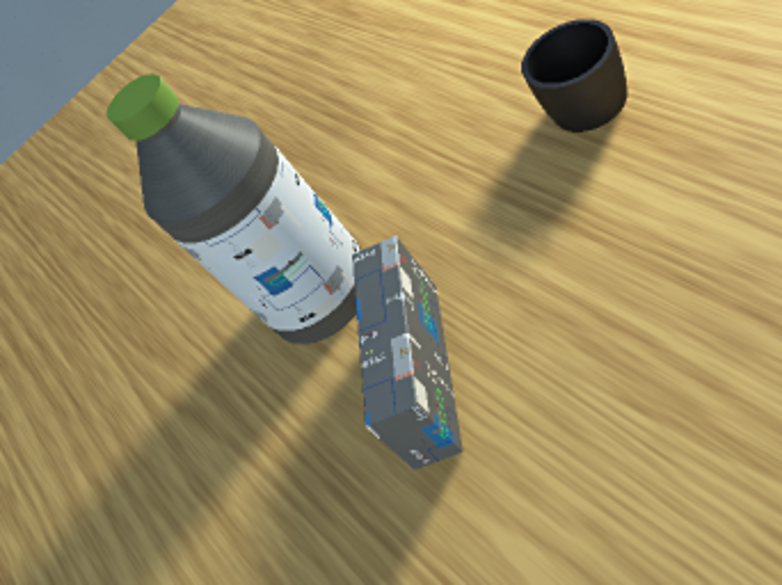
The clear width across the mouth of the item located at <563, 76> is 4.7 cm.
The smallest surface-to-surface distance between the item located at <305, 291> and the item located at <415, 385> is 2.1 cm.
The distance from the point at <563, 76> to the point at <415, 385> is 22.7 cm.
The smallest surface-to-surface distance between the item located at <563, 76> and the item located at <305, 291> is 13.0 cm.
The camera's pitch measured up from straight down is 46 degrees.
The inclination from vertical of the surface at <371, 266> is 90 degrees.
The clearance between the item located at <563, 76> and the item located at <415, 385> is 11.5 cm.
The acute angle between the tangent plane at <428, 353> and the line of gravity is 0 degrees.
